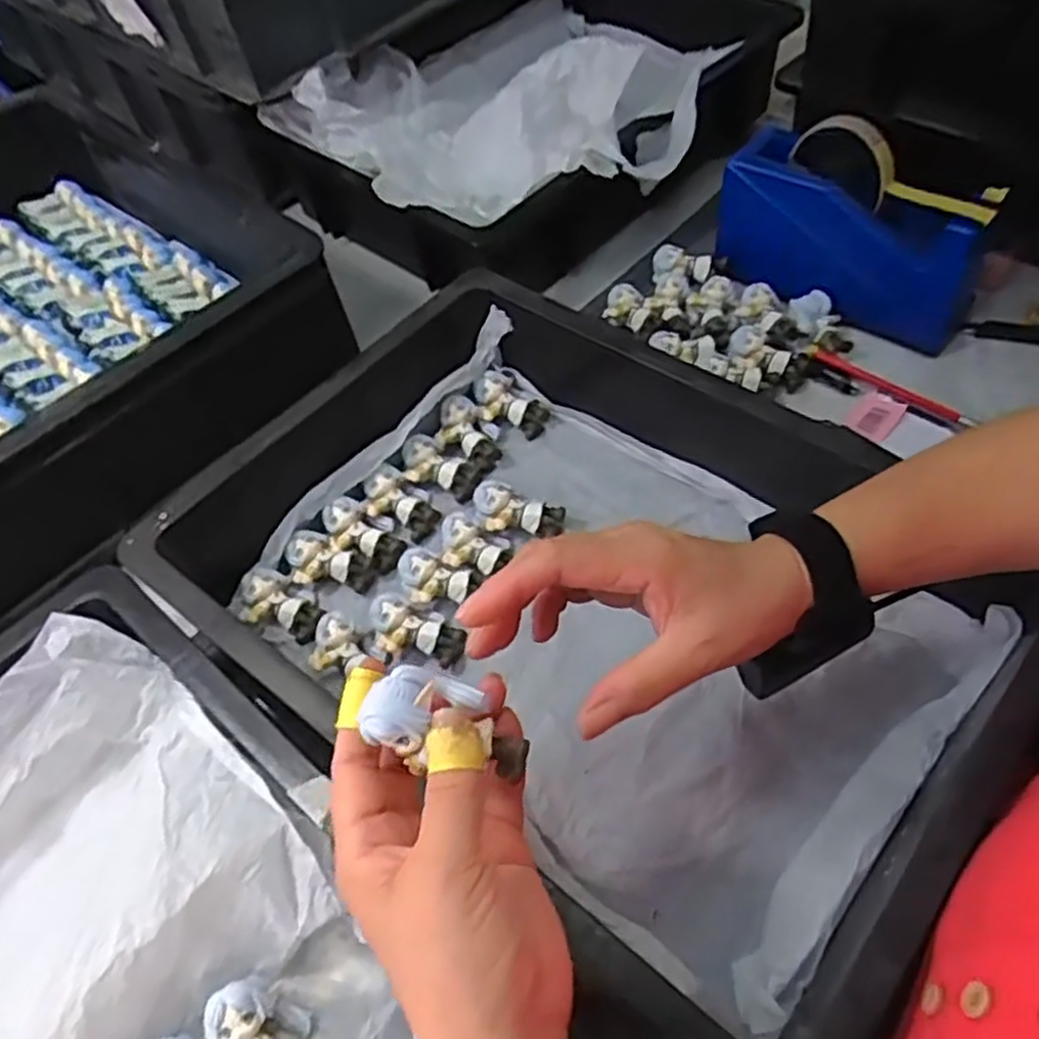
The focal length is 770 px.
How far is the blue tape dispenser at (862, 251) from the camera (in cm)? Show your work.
Edges: (720, 188), (974, 290)
Actual span ≈ 20.1 cm
Span in pixels = √((974 - 720)² + (290 - 188)²) = 274 px
Depth = focal length · actual span / span in pixels = 770 · 20.1 / 274 = 56.5 cm
